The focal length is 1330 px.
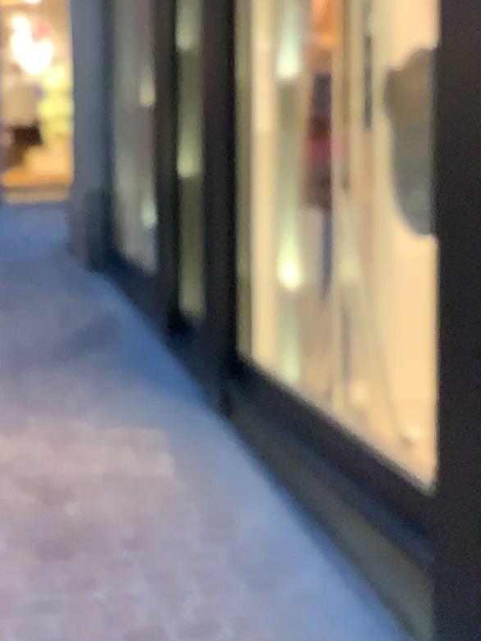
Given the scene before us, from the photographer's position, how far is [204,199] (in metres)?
4.58

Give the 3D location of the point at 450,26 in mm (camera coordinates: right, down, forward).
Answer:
(361, -505, 2301)

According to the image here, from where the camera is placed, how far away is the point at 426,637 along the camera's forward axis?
8.95ft

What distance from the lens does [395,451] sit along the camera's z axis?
3.33 m

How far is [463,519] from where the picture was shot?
7.89 ft

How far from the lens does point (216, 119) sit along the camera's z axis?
14.6 ft

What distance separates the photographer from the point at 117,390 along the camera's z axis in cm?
487

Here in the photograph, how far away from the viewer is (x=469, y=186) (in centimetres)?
230

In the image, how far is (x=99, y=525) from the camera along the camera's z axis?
351 cm

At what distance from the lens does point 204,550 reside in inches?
132
